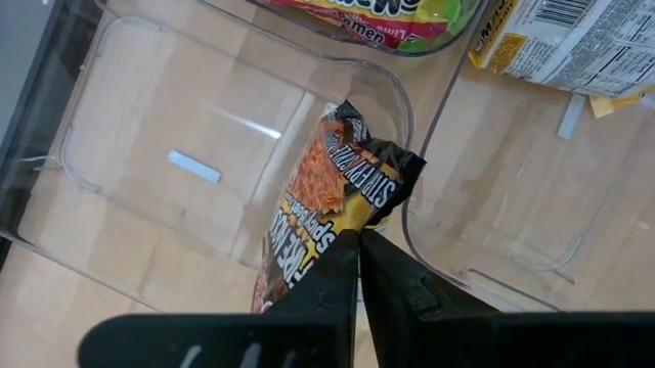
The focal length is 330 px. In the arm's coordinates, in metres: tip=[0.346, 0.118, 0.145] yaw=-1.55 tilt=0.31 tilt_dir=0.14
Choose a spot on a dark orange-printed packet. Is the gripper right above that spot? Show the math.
Dark orange-printed packet: at (325, 209)
Where the gripper would land: (351, 204)
Offset right in the picture ≈ -0.012 m
Offset up in the picture ≈ 0.010 m
Picture right, in the arm's axes = (cos(yaw), sin(yaw)) = (cos(-1.55), sin(-1.55)) = (0.021, -1.000)
Picture up, in the arm's axes = (-sin(yaw), cos(yaw)) = (1.000, 0.021)
Move = offset right × picture right + offset up × picture up = -0.012 × (0.021, -1.000) + 0.010 × (1.000, 0.021) = (0.010, 0.012) m
Target = tip + move = (0.346, 0.118) + (0.010, 0.012) = (0.356, 0.130) m
Length of the move = √(0.010² + 0.012²) = 0.016 m
Lined up (within 0.02 m)? 0.016 < 0.02, so yes
